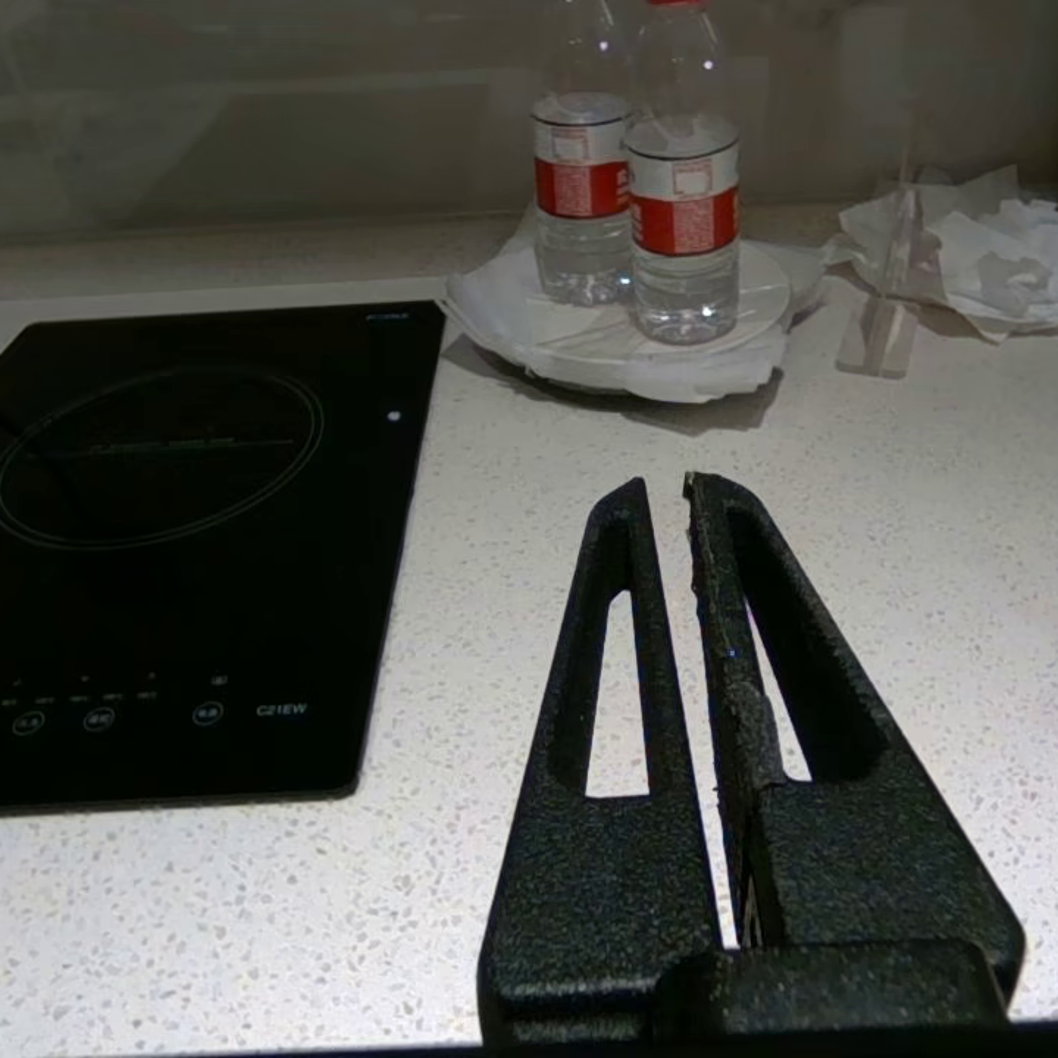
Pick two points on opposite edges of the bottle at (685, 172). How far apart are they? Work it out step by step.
Physical size ≈ 5.9 cm
Edges: (631, 172), (738, 172)
Size in pixels = 738 - 631 = 107 px
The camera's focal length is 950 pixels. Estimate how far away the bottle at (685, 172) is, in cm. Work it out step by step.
Distance from the camera = focal length * physical size / size in pixels = 950 * 5.9 / 107 = 52.4 cm
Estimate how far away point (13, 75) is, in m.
0.66
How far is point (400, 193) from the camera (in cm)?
71.7
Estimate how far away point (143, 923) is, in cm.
33.7
